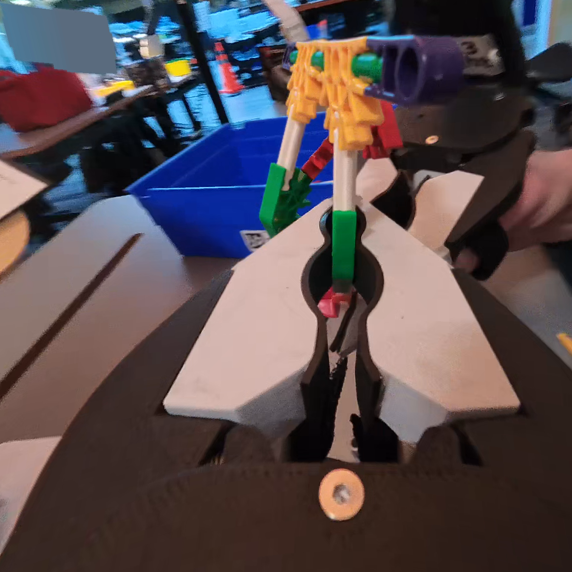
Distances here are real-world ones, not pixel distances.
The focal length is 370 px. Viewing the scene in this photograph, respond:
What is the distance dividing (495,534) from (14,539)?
0.062 m

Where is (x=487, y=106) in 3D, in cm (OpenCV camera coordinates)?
(10.5, -9.3, 16.4)

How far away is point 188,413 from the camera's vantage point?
0.230 feet

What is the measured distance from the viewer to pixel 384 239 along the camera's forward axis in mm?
102

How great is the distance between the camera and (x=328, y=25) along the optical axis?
8.980 feet

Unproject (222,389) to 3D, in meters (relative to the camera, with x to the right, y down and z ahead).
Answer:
(-0.010, 0.017, 0.072)

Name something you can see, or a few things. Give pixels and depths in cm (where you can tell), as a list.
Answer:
- table [104,279]: 50.7 cm
- toy model [336,102]: 9.4 cm
- blue bin [209,178]

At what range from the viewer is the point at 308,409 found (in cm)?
7.8

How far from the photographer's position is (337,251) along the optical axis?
0.107 m

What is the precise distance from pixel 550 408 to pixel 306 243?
0.223ft

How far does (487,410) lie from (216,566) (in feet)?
0.148

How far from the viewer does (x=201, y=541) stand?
52mm

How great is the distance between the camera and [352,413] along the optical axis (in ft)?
0.863

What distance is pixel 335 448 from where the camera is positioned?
25.1 centimetres
